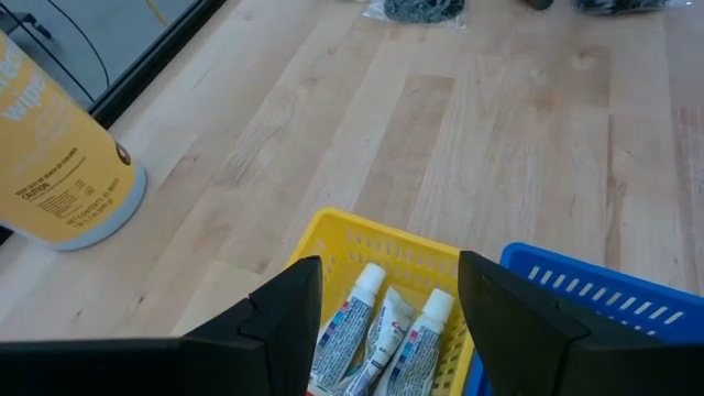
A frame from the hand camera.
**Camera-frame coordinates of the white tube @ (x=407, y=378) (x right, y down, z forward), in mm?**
(31, 105, 211)

